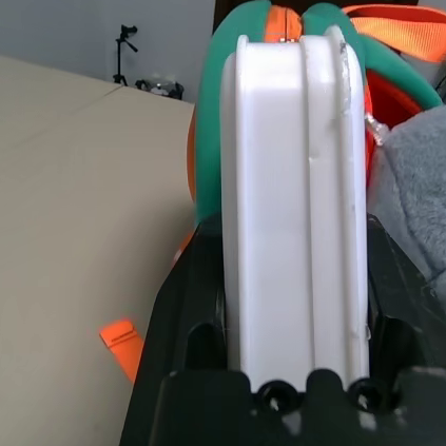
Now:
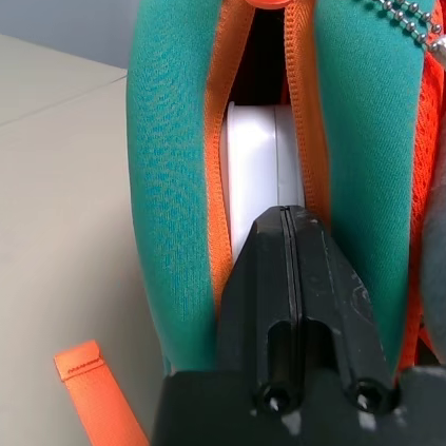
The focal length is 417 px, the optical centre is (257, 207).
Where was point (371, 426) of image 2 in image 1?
on the gripper
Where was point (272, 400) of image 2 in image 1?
on the gripper
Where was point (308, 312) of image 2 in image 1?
on the gripper
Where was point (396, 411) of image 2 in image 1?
on the gripper
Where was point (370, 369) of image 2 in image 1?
on the gripper
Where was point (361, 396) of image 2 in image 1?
on the gripper
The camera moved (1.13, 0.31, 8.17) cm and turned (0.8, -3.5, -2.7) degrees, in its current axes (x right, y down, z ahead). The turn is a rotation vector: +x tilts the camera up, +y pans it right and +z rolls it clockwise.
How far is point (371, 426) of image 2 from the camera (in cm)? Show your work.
In image 1: it moves with the camera, so can't triangulate
Depth: about 5.6 cm
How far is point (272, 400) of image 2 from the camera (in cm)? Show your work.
In image 1: it moves with the camera, so can't triangulate
Depth: about 6.3 cm
